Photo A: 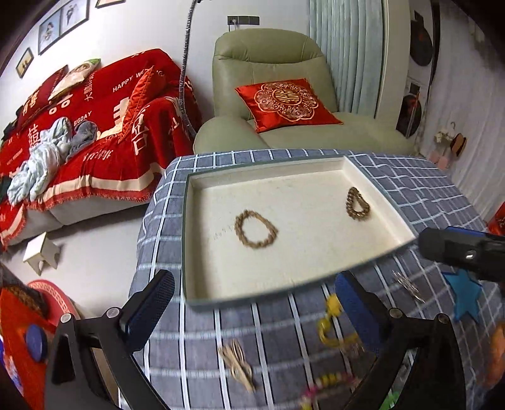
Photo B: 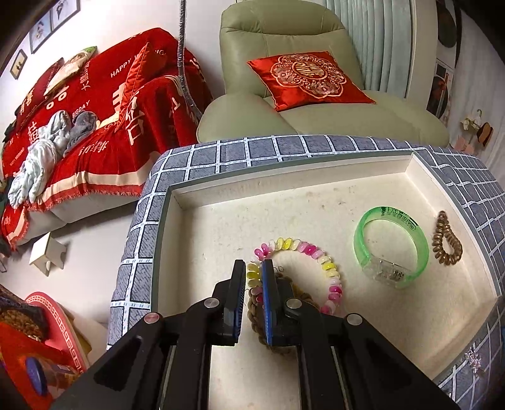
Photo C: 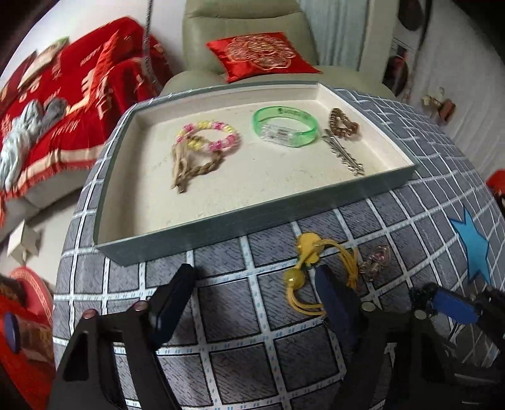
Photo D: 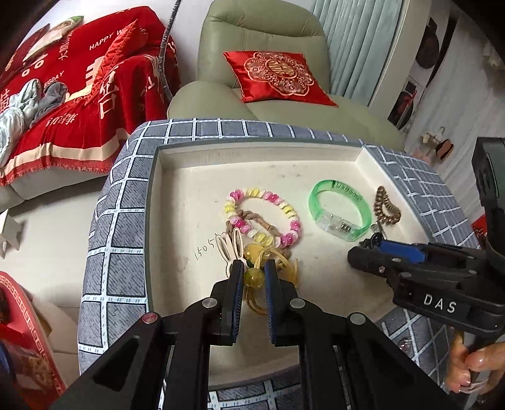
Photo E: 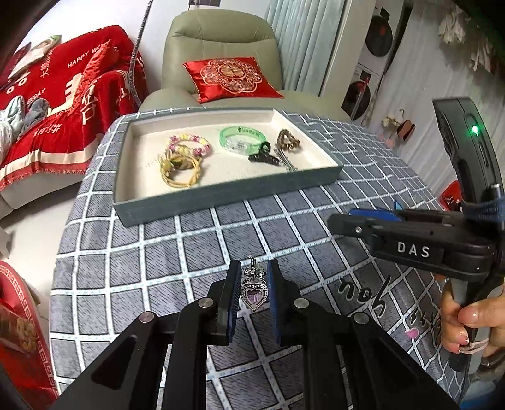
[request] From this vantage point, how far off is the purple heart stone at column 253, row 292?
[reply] It's 12.3 centimeters away.
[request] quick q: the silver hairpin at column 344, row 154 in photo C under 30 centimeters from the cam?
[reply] yep
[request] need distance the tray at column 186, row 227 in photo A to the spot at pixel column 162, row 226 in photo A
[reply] Straight line: 5.9 centimeters.
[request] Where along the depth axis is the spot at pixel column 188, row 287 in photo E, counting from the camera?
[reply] 14.6 centimeters.
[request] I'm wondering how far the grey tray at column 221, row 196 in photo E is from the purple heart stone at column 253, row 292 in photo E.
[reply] About 10.7 centimeters, straight-line.
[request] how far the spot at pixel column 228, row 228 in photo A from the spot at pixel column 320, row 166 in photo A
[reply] Roughly 20.8 centimeters in a straight line.
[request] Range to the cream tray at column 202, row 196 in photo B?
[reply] Its depth is about 18.0 centimeters.
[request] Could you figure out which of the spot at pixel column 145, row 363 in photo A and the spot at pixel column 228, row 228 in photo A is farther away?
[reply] The spot at pixel column 228, row 228 in photo A is the farther one.
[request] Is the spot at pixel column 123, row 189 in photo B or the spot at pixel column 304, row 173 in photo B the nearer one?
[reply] the spot at pixel column 304, row 173 in photo B
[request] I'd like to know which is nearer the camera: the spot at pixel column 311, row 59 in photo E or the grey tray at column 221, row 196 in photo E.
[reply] It's the grey tray at column 221, row 196 in photo E.
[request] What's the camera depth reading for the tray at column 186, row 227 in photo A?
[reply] Roughly 22.3 centimeters from the viewpoint.
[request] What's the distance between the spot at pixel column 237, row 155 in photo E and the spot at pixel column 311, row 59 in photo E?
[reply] Straight line: 115.0 centimeters.
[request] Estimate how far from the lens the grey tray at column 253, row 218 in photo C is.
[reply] I'd say 11.9 centimeters.
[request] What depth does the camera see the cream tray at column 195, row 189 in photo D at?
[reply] Depth: 18.8 centimeters.
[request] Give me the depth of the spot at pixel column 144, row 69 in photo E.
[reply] Roughly 95.8 centimeters from the viewpoint.
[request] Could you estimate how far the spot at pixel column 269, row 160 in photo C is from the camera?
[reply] The camera is 17.6 centimeters from the spot at pixel column 269, row 160 in photo C.
